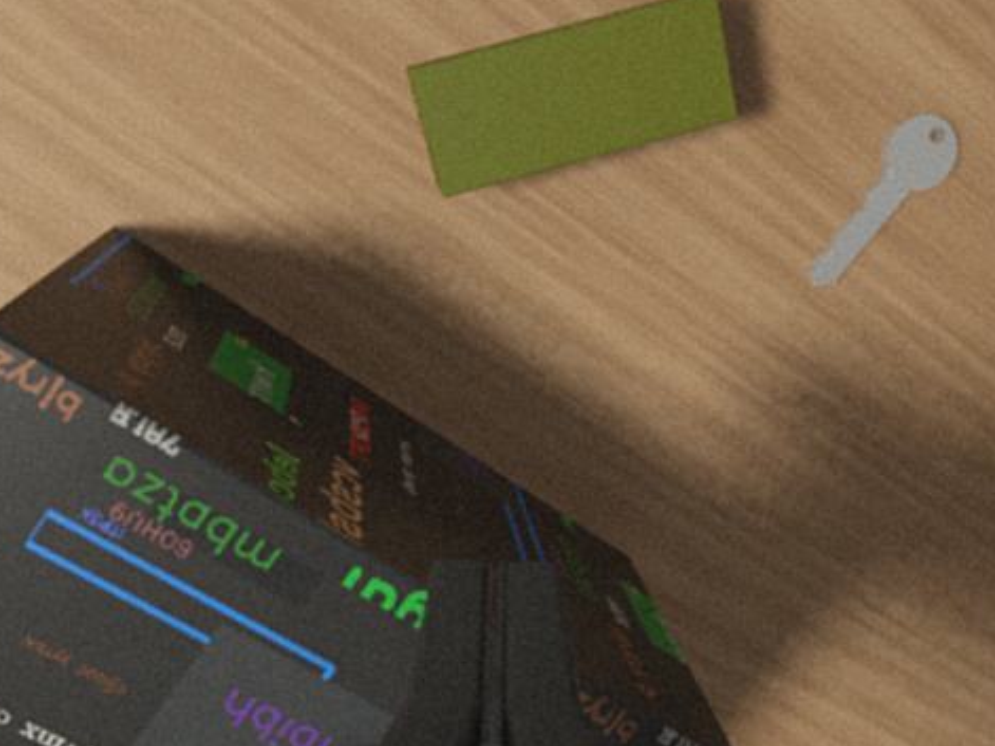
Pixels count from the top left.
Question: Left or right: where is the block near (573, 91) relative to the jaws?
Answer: right

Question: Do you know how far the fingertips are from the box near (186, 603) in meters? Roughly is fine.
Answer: 0.06 m

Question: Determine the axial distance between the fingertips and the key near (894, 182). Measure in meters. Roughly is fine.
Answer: 0.14 m

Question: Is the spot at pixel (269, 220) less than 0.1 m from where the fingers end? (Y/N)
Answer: N

